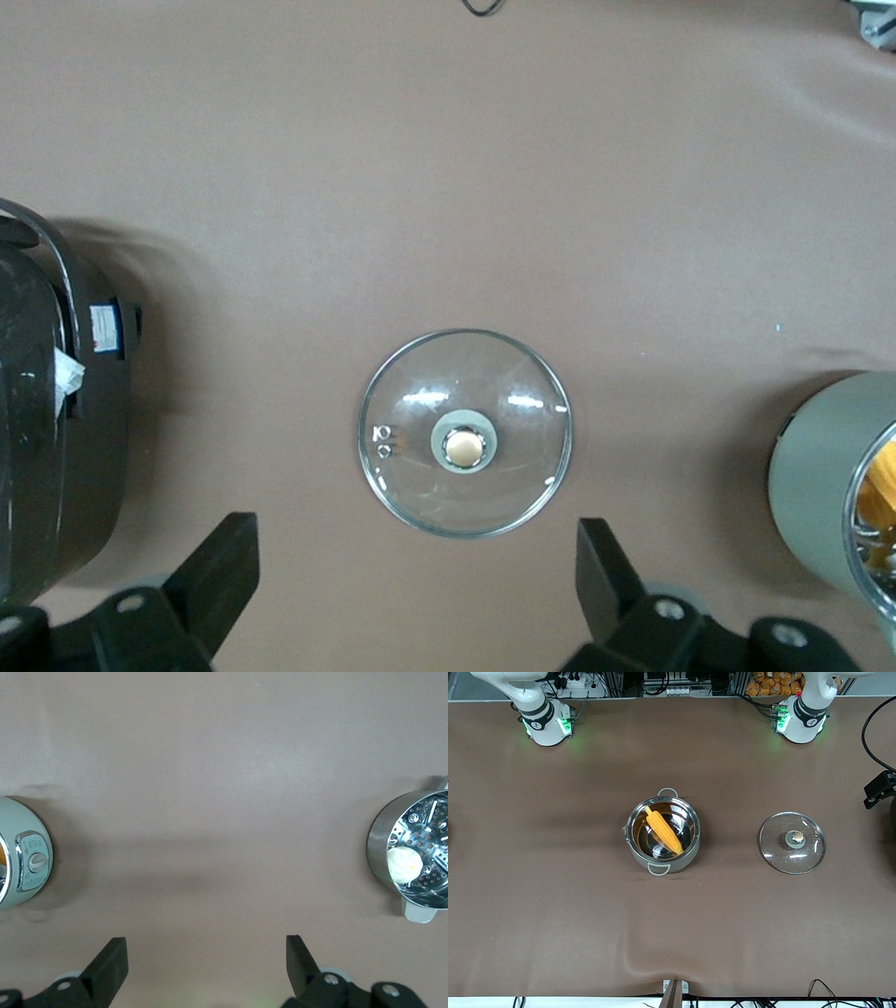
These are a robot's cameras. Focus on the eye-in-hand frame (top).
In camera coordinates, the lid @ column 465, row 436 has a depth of 56.0 centimeters.
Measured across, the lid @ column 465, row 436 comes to 24.1 centimeters.
